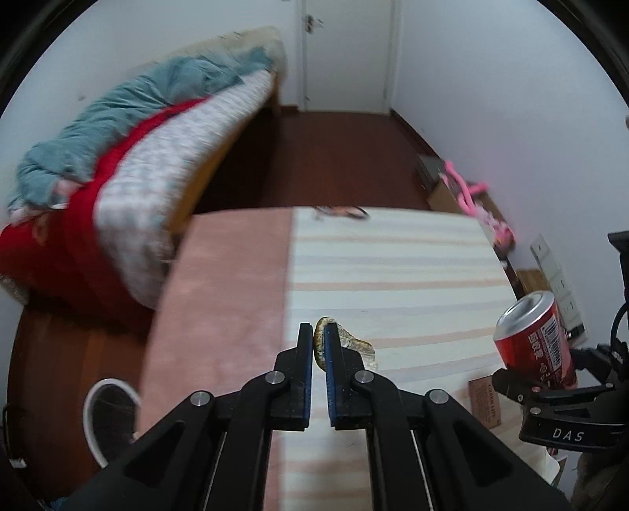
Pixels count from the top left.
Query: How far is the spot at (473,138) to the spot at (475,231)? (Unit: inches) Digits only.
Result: 38.0
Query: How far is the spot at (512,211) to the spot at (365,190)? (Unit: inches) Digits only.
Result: 29.1
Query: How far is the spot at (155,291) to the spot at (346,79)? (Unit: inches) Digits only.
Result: 90.9
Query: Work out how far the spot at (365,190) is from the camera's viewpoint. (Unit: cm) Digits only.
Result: 118.7
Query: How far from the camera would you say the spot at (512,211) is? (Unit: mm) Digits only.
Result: 766
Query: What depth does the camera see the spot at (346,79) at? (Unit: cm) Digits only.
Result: 174.7
